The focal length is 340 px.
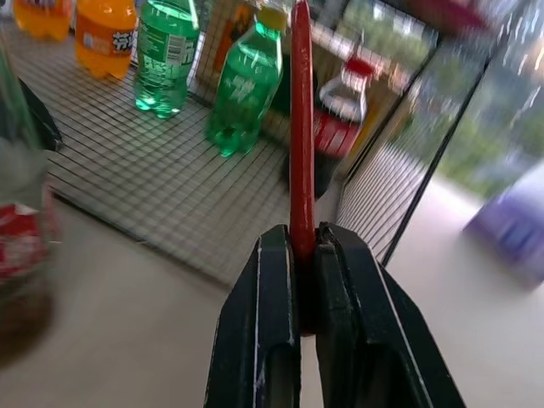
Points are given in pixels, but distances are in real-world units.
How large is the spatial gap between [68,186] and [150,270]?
3.91 inches

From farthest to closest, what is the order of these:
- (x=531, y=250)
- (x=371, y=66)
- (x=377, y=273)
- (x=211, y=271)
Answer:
(x=531, y=250)
(x=371, y=66)
(x=211, y=271)
(x=377, y=273)

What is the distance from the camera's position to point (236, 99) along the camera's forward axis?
339 millimetres

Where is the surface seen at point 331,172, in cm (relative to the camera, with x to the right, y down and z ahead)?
(6.7, -3.3, 35.9)

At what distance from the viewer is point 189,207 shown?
0.972ft

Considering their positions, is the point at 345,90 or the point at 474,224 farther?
the point at 474,224

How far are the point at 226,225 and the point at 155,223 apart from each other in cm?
6.0

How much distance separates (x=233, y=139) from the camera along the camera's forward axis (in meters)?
0.37

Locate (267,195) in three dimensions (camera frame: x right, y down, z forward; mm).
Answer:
(-1, -9, 356)

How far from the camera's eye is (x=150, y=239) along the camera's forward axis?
0.25 m

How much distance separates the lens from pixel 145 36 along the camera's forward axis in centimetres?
33.0

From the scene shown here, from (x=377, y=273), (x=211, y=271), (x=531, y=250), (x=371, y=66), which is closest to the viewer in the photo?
(x=377, y=273)

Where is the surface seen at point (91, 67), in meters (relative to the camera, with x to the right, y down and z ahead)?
(-0.198, -0.152, 0.373)

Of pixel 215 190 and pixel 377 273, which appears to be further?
pixel 215 190

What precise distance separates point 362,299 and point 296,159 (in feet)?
0.13

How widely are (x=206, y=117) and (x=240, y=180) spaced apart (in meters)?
0.12

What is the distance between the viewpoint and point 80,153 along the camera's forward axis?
29.1 cm

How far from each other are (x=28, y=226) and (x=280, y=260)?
114 mm

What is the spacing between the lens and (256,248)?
82 millimetres

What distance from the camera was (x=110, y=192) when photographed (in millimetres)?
271

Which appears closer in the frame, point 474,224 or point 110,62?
point 110,62

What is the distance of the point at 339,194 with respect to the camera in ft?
1.33

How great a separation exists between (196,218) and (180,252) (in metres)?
0.04
